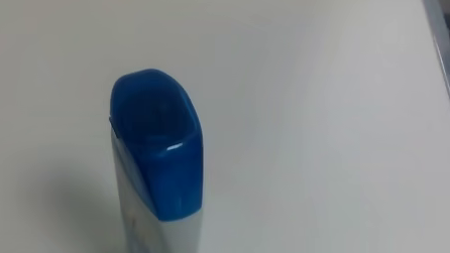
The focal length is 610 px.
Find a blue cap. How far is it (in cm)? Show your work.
Pixel: (153, 118)
Endpoints: (145, 70), (172, 219)
Size in pixels = √((172 - 145)² + (219 - 70)²) = 151 px
True size ≈ 6.4 cm
Depth = focal length × true size / size in pixels = 610 × 6.4 / 151 = 25.9 cm
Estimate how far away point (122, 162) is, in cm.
25.8
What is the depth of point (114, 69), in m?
0.462
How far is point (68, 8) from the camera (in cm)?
48.4
